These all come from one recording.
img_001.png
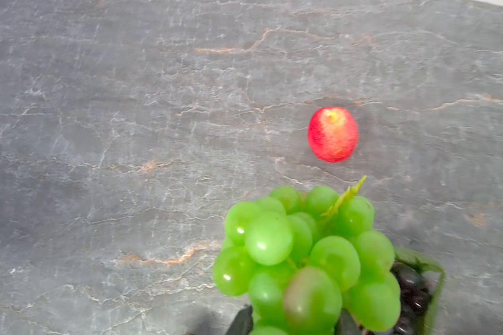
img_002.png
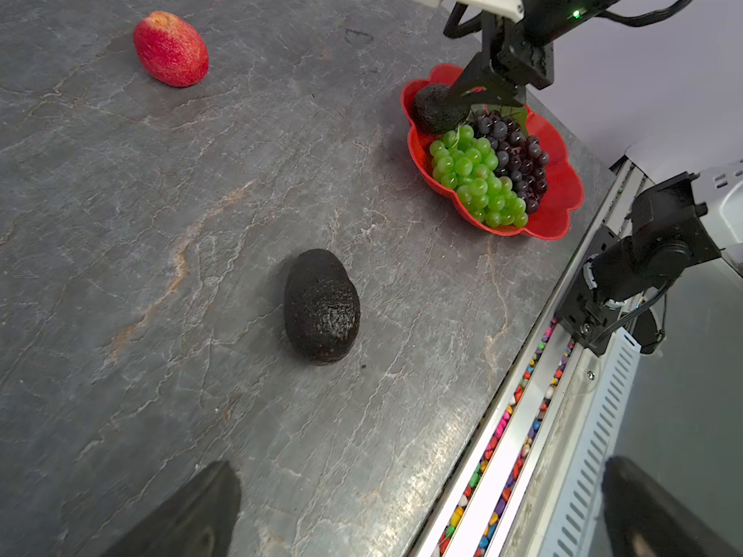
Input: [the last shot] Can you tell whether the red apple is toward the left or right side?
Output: left
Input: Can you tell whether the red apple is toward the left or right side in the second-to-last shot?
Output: right
